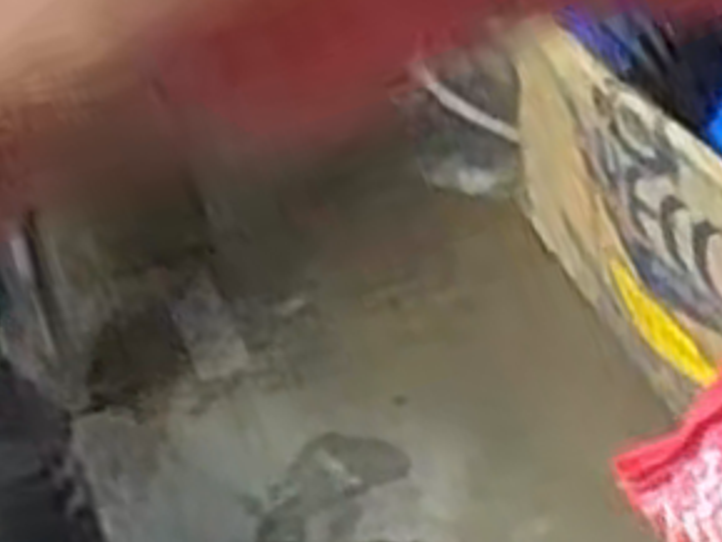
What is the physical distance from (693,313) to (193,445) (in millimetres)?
267

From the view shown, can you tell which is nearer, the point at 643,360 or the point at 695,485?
the point at 695,485

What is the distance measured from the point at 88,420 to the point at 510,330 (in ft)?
0.721

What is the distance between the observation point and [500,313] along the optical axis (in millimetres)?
1000

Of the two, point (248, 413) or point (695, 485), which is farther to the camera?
point (248, 413)

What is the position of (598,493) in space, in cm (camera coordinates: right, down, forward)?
(11.4, 10.6, 92.1)

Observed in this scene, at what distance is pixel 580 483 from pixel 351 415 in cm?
12.7

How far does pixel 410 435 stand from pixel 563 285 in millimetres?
117

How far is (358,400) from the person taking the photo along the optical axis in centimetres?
98.6

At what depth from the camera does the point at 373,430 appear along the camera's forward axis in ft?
3.203

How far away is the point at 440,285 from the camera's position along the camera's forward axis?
3.303ft

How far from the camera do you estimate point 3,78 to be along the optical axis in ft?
0.924

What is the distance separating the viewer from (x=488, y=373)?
3.224 ft

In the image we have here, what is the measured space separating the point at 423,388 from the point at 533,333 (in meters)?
0.063

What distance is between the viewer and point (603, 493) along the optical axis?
0.919m

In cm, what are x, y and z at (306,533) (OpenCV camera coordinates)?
(-2.6, 12.6, 92.5)

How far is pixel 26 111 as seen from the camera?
0.935 feet

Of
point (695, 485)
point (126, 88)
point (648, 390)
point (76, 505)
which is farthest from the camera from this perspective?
point (648, 390)

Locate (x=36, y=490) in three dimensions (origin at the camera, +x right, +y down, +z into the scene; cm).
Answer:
(-14.1, 9.6, 83.8)

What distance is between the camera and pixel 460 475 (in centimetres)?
94.3

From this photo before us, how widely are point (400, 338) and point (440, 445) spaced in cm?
6.8

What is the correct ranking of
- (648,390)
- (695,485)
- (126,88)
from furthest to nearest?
1. (648,390)
2. (695,485)
3. (126,88)

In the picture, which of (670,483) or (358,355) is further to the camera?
(358,355)
